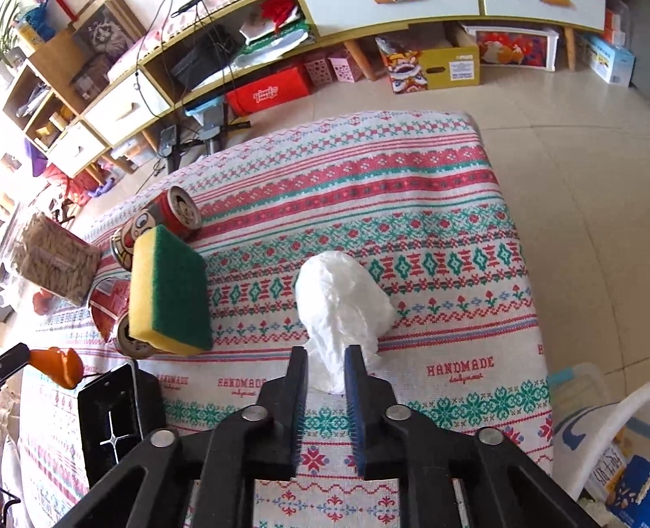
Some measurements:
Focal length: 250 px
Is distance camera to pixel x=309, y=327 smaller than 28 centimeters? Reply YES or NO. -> YES
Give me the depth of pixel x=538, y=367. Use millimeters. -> 109 millimeters
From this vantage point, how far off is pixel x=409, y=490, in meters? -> 0.05 meters
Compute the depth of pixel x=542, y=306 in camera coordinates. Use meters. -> 0.39 meters
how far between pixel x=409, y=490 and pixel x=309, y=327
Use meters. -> 0.10 meters
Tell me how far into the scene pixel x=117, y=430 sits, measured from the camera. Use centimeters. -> 15 centimeters
